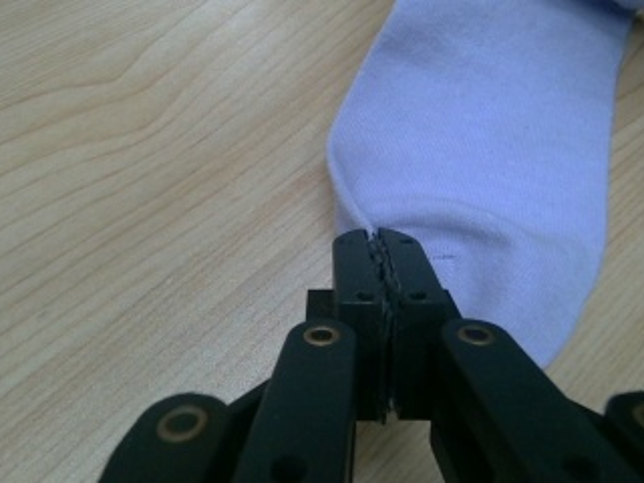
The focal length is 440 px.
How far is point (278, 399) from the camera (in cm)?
5.8
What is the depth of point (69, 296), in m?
0.113
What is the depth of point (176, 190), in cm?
12.8
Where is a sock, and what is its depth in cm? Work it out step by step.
Position in the image: (469, 153)
Opposite edges: (349, 95), (607, 180)
Apparent span = √((607 − 349)² + (180 − 95)²) = 272 px
Physical span ≈ 8.0 cm
Distance = focal length × physical span ÷ apparent span = 440 × 8.0 ÷ 272 = 12.9 cm
